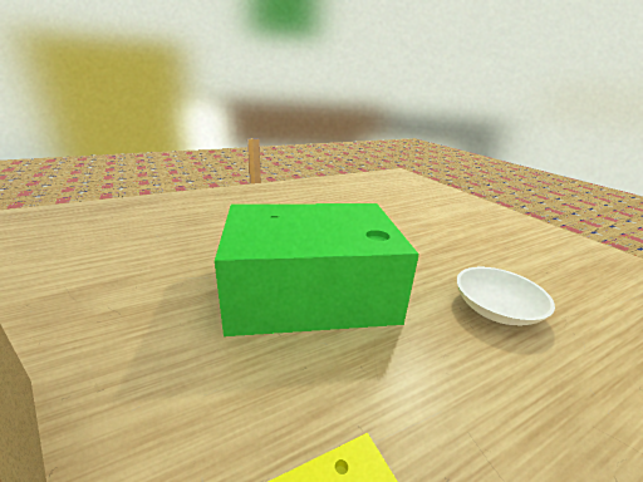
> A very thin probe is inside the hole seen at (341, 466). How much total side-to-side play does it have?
approximately 7 millimetres
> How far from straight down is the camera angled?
approximately 63°
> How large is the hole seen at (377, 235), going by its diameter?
approximately 21 millimetres
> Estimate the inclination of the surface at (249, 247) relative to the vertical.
approximately 90°
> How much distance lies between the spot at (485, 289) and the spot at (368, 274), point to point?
approximately 153 millimetres
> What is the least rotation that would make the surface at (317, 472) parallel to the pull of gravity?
approximately 90°
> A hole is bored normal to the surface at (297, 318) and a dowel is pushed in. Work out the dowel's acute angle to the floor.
approximately 0°
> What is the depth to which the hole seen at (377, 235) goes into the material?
approximately 6 millimetres
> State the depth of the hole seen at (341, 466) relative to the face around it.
approximately 6 millimetres
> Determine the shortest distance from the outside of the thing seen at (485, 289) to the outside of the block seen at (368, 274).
approximately 58 millimetres
